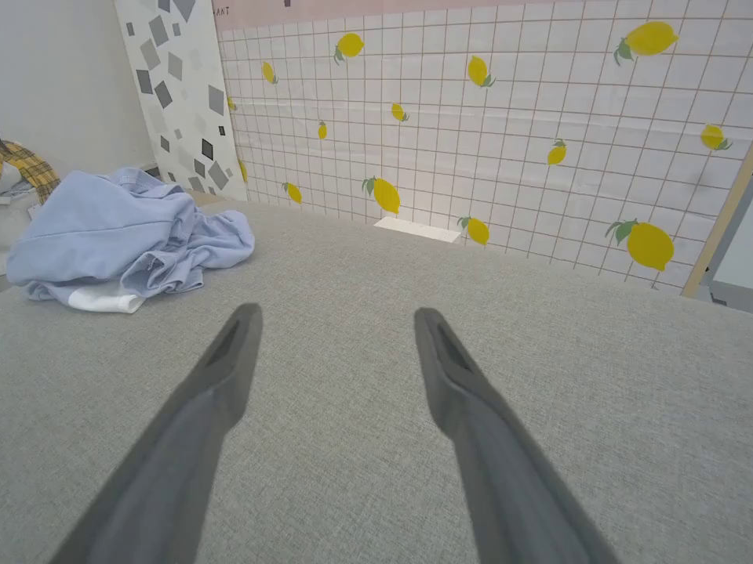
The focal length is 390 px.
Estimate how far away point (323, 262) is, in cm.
42.5
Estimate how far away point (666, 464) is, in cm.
20.8
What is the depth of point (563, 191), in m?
0.792
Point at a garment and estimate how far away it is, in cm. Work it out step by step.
Position in the image: (120, 228)
Edge pixels: (18, 239), (254, 239)
Size in the image = 254 − 18 = 236 px
True size ≈ 23.0 cm
Distance = focal length × true size ÷ size in the image = 390 × 23.0 ÷ 236 = 38.0 cm
